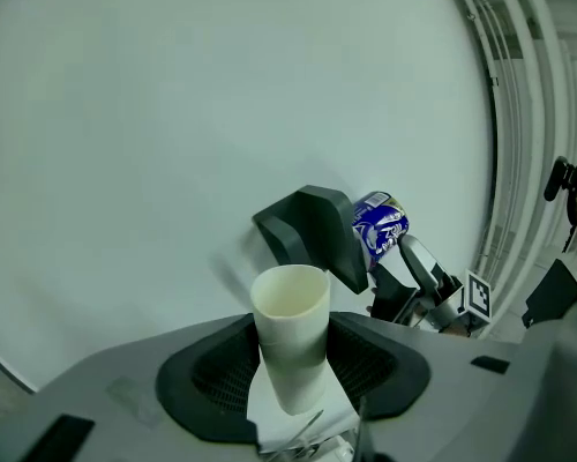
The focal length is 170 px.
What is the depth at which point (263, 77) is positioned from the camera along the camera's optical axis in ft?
0.606

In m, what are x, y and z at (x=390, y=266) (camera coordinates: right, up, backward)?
(0.273, -0.095, -0.424)

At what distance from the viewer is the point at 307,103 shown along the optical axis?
218mm

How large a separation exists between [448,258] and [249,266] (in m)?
0.909

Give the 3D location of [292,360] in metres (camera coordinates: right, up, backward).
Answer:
(0.002, -0.064, -0.075)

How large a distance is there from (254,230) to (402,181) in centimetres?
34.1

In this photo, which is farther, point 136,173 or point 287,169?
point 287,169

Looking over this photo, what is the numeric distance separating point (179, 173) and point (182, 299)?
0.186 meters

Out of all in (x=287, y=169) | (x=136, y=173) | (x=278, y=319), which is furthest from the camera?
(x=287, y=169)

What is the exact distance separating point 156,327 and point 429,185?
0.706 m

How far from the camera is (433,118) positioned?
0.340 meters

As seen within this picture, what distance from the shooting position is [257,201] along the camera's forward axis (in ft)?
0.781

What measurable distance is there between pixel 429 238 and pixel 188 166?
674 mm

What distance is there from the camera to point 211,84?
165mm

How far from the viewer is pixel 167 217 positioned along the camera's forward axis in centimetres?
19.7

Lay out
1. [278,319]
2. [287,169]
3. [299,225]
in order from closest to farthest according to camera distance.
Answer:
[278,319] → [287,169] → [299,225]

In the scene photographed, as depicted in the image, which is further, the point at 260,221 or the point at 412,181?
the point at 412,181

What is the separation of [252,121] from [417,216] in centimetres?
46.5

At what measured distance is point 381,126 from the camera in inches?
11.01

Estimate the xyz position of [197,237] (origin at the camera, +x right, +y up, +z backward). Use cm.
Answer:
(-12.2, -0.9, -22.0)

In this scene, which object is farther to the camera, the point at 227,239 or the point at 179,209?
the point at 227,239

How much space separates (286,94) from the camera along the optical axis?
0.666 feet

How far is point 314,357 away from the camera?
0.077 metres
